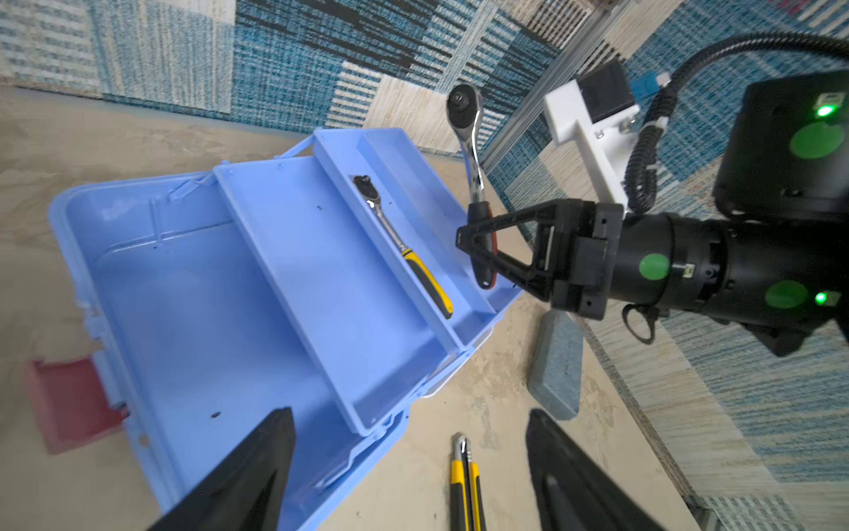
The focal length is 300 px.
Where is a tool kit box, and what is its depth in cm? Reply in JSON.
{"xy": [252, 297], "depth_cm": 29.8}
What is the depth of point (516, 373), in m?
0.425
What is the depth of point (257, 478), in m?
0.074
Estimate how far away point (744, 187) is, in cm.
16.2
